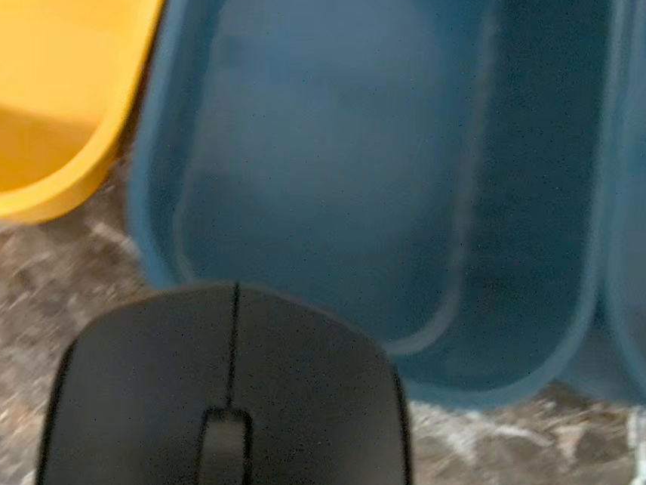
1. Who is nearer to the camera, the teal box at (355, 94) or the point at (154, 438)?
point at (154, 438)
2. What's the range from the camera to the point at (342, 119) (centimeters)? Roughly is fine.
25
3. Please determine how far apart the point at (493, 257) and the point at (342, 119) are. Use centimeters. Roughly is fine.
9
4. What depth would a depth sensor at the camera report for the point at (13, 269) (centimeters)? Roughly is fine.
20
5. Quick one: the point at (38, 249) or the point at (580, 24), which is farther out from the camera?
point at (580, 24)
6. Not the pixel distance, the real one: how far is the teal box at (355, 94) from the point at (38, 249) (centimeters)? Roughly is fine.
16
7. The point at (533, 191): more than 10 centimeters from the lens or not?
yes
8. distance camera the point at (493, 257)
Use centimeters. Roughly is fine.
24
